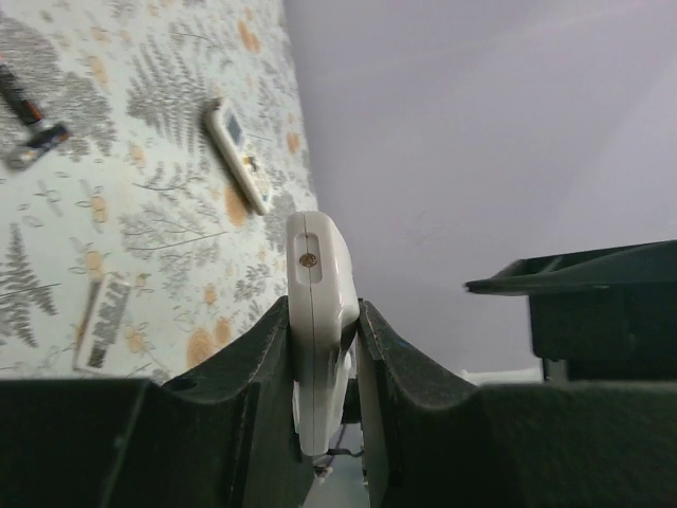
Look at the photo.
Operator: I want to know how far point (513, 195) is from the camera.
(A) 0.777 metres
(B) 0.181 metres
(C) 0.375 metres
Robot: (A)
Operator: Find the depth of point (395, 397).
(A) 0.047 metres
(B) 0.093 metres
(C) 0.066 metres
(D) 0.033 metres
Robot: (C)
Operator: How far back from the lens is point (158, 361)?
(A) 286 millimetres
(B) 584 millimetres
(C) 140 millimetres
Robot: (A)
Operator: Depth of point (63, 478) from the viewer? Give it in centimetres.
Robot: 2.9 centimetres
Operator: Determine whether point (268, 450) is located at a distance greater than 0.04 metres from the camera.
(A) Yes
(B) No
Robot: (A)
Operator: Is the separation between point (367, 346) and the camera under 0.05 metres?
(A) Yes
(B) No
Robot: (B)
